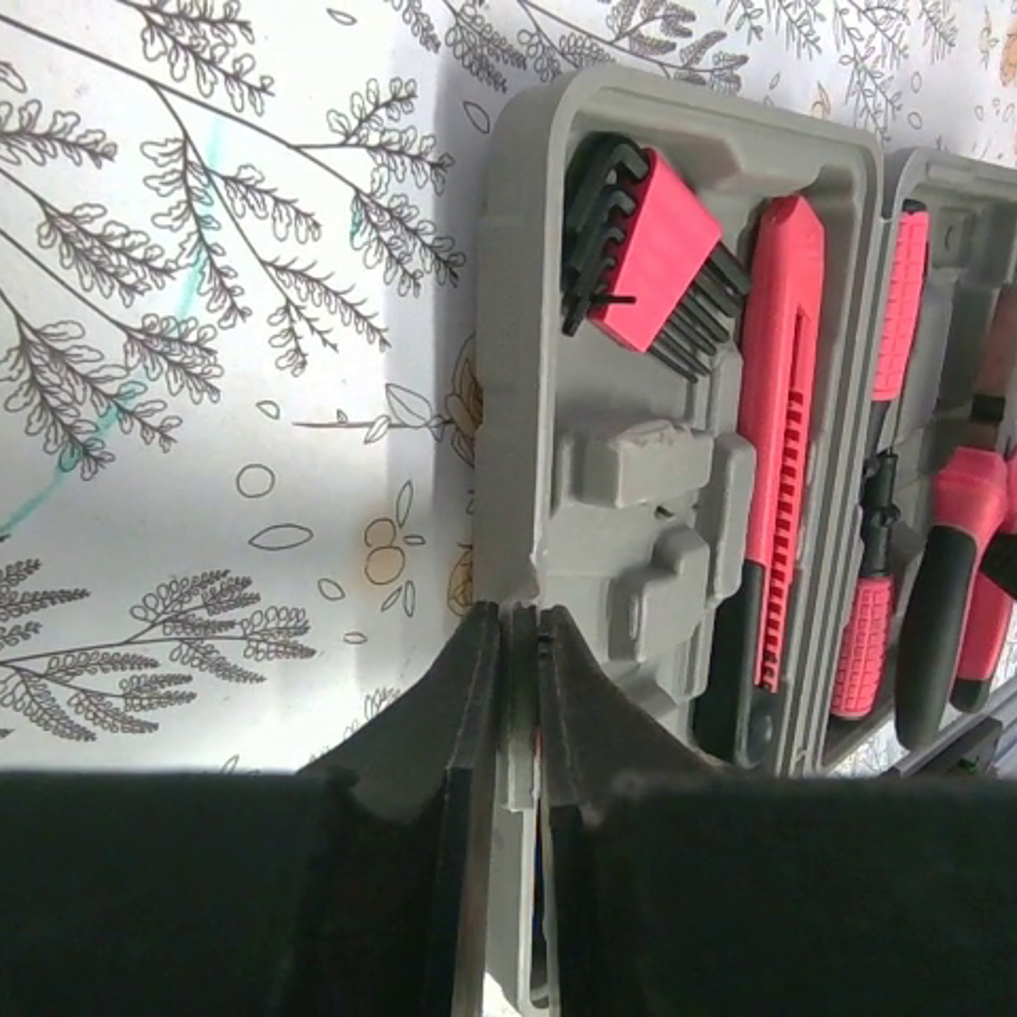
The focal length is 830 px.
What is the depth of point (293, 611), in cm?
14.4
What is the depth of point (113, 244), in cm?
10.9
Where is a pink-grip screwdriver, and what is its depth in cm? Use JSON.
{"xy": [863, 647], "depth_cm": 28.2}
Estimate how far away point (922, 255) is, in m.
0.23
